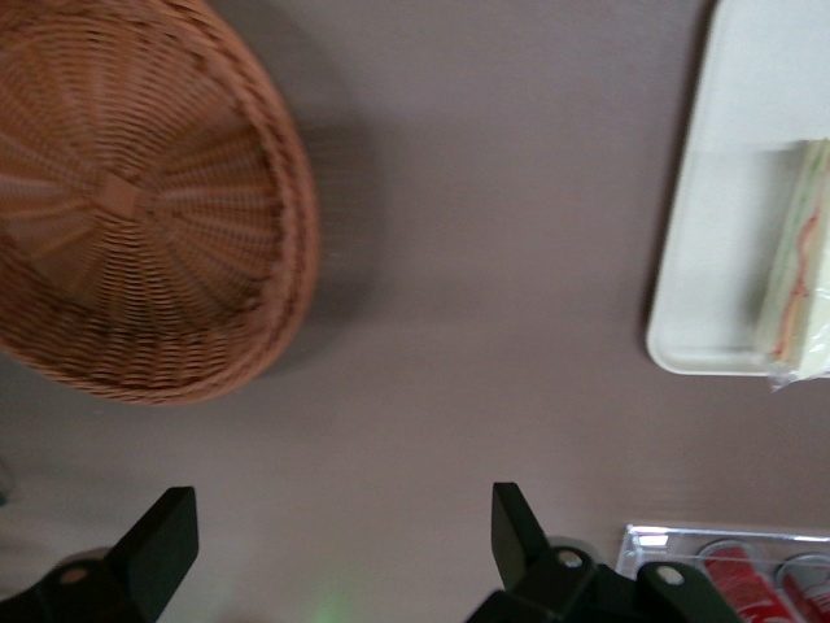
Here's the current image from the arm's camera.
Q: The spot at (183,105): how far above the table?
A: 1.5 cm
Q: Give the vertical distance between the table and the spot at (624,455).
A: 0.0 cm
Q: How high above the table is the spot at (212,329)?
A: 2.1 cm
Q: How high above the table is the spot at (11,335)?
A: 4.7 cm
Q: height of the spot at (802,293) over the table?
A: 2.7 cm
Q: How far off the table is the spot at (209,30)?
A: 5.8 cm
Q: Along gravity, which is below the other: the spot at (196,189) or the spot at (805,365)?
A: the spot at (196,189)
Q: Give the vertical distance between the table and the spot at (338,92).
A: 0.0 cm
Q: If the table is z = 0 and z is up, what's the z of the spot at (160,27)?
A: 1.8 cm
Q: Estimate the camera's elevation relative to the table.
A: 34.6 cm
